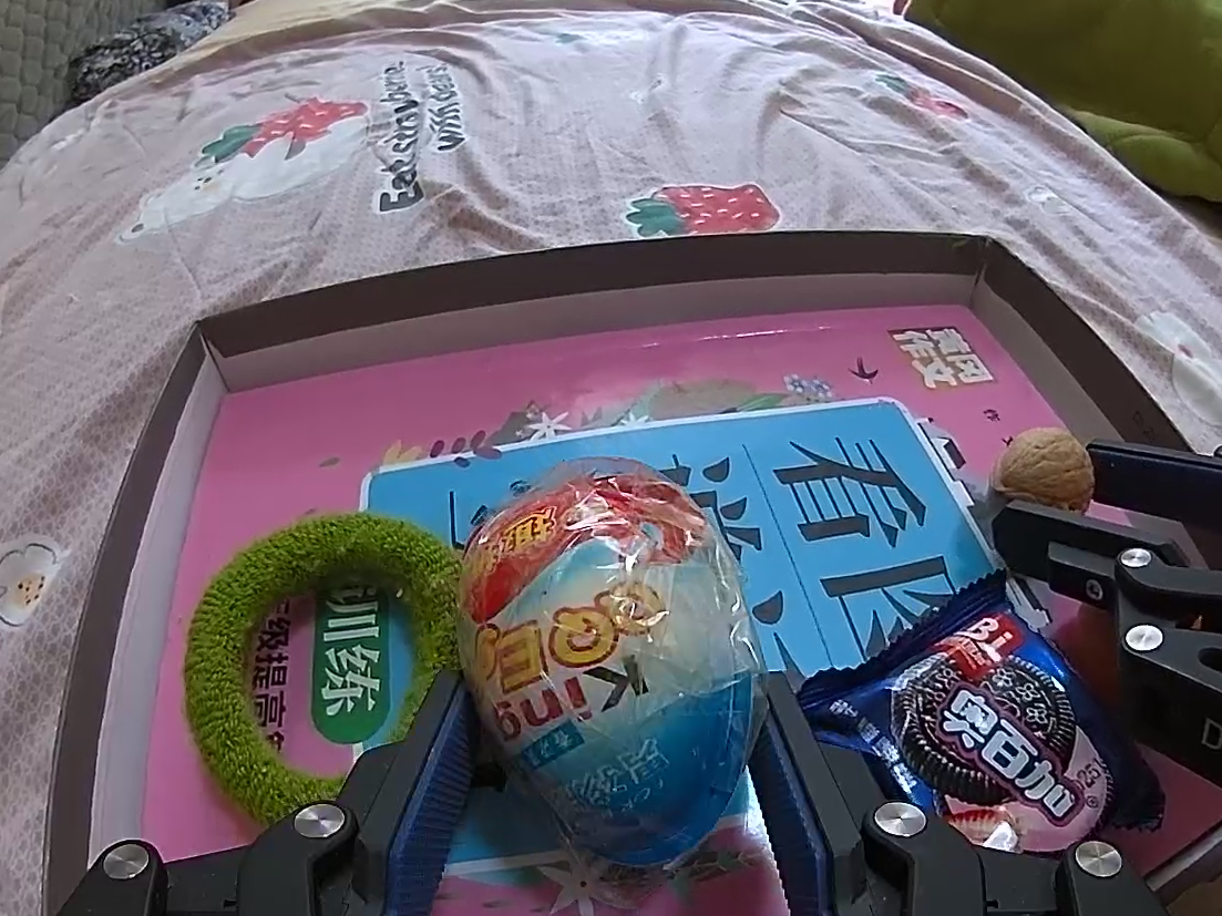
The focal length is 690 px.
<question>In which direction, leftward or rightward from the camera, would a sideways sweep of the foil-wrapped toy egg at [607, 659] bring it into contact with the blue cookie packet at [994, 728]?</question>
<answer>Rightward</answer>
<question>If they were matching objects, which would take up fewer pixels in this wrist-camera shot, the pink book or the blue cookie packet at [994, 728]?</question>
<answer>The pink book</answer>
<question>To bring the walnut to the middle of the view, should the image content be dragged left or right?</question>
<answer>Left</answer>
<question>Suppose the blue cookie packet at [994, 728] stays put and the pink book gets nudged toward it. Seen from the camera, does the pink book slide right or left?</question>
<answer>Right</answer>
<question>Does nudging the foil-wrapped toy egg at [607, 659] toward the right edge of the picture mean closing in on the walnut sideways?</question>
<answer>Yes</answer>
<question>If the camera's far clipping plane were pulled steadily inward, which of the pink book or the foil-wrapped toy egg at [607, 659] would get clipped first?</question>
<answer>The pink book</answer>
